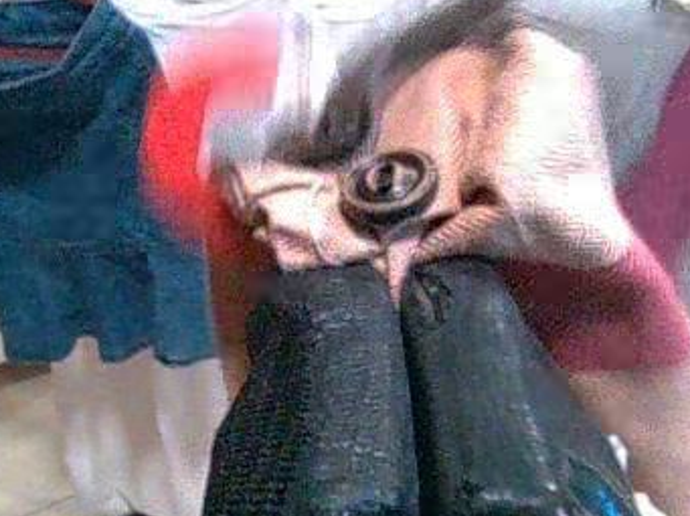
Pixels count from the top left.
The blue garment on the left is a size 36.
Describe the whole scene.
Two dark gripper fingers reach in from the bottom toward pale pinkish fabric with a round, dark button-like piece on it. Other clothes or cloths in blue, red and dark pink surround it. The image is grainy and blurry in places.

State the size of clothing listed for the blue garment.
Size 36

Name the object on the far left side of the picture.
It is a dark blue piece of clothing.

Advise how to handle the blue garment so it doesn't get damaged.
Grip the fabric gently and avoid yanking it.

Can you tell me whether pixel <132, 464> or pixel <476, 229> is closer to the camera?
Pixel <476, 229>

